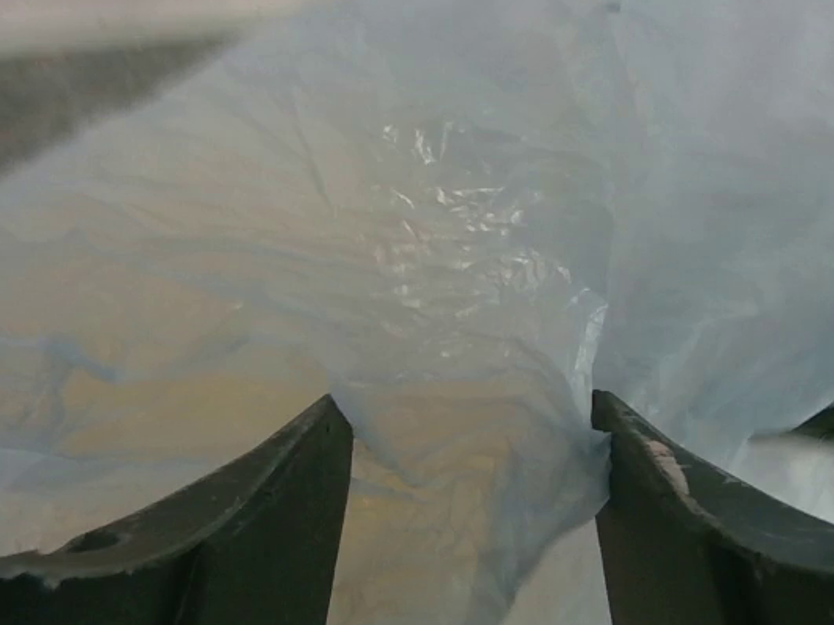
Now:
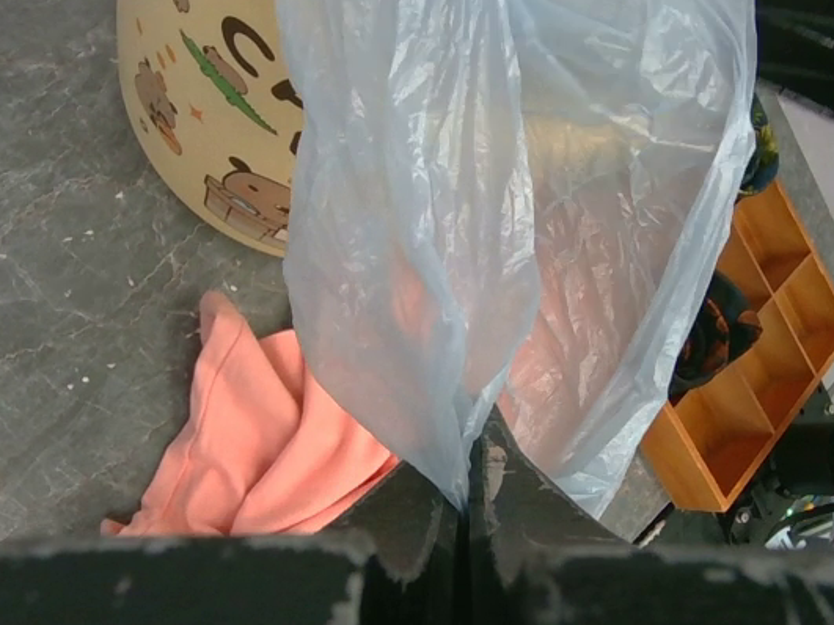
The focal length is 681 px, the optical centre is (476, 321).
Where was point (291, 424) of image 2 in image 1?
out of view
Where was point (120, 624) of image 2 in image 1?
on the gripper
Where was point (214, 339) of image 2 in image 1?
out of view
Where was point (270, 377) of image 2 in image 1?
out of view
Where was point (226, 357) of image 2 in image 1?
out of view
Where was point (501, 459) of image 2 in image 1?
on the gripper
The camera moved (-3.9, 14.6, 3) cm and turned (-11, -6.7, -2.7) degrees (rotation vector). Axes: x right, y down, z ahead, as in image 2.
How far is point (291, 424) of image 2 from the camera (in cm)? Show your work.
In image 1: out of view, so can't triangulate
Depth by eye ≈ 36.3 cm
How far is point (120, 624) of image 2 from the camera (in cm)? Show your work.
In image 1: it moves with the camera, so can't triangulate
Depth by eye ≈ 3.0 cm
